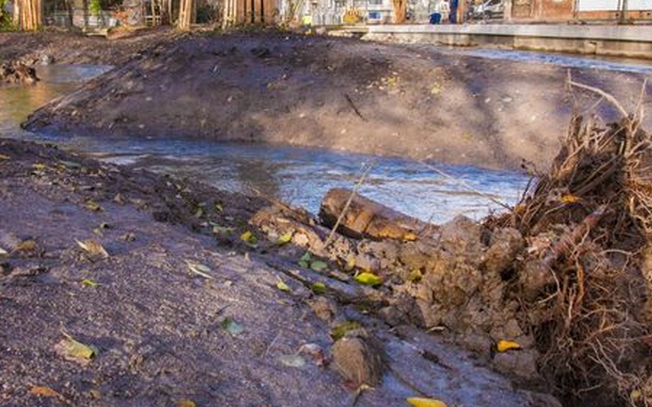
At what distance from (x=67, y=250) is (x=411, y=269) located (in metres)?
1.93

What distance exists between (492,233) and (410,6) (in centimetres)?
5891

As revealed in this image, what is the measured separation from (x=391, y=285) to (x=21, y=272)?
1.97m

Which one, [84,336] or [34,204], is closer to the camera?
[84,336]

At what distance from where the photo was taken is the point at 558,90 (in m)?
10.1

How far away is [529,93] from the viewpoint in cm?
1007

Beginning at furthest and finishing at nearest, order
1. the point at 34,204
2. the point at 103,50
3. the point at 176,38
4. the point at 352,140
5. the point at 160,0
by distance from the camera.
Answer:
the point at 160,0
the point at 103,50
the point at 176,38
the point at 352,140
the point at 34,204

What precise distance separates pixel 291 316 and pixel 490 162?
6079 mm

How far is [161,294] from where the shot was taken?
11.2ft

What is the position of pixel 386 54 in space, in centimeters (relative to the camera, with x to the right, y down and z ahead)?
(99, -243, 1188)

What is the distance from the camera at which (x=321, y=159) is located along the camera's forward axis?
9.40m

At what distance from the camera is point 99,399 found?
2.49m

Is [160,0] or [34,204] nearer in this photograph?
[34,204]

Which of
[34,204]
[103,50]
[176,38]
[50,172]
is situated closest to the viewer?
[34,204]

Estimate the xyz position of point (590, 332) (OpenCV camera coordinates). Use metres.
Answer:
(1.28, 0.62, 3.59)

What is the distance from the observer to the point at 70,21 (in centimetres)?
3970

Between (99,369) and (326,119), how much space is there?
26.6 feet

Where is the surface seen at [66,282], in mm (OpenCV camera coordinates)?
(-1190, 362, 3344)

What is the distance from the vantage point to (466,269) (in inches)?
151

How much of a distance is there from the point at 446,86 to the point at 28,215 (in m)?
7.48

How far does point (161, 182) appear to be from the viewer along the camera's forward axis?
6.50 meters

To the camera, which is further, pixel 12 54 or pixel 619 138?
pixel 12 54

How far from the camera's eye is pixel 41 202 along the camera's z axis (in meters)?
4.64
